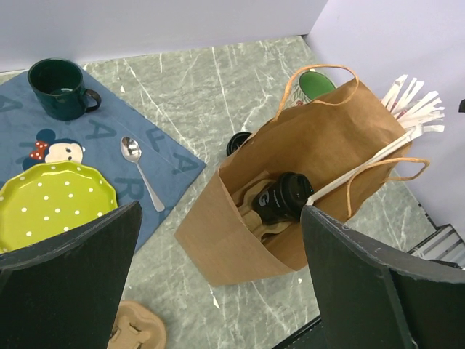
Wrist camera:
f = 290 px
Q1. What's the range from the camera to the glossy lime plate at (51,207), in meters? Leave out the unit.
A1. 0.491

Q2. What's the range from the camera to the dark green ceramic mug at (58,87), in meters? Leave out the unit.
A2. 0.576

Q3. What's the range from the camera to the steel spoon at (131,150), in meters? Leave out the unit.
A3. 0.577

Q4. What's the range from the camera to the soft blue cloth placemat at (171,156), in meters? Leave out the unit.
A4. 0.607

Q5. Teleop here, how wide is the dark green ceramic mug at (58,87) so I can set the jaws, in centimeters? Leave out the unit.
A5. 9.3

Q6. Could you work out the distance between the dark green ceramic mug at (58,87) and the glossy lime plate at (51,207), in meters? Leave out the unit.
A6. 0.254

